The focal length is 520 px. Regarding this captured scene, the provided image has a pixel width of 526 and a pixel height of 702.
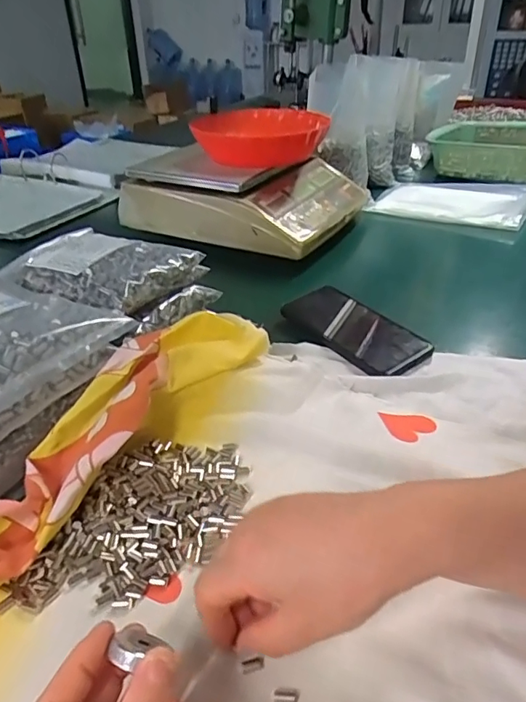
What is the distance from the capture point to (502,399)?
0.455 meters

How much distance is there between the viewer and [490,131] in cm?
109.4

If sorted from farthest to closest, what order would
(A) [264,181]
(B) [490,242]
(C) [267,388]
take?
(B) [490,242] → (A) [264,181] → (C) [267,388]

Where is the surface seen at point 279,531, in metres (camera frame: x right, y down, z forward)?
(0.008, 0.087, 0.250)

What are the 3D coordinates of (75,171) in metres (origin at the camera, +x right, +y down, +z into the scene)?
(-0.379, -0.363, 1.048)

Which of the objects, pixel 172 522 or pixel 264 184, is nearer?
pixel 172 522

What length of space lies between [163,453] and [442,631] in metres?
0.233

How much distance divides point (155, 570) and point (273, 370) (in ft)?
0.651

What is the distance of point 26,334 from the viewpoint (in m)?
0.384

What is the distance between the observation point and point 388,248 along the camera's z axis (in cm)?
86.1

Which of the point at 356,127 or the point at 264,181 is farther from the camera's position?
the point at 356,127

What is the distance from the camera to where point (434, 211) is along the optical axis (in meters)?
0.857

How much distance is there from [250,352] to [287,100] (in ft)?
4.489

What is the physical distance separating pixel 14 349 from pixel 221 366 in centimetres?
16.2

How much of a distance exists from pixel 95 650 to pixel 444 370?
375 millimetres

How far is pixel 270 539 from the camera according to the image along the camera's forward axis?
24.9cm

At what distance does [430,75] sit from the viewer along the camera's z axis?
3.565 ft

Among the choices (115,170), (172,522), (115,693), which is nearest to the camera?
(115,693)

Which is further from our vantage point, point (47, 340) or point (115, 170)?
point (115, 170)

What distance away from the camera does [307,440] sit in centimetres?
40.9

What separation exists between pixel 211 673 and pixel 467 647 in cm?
14.1

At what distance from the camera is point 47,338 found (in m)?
0.387

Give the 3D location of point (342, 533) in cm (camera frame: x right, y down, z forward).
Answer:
(3.8, 8.7, 24.5)
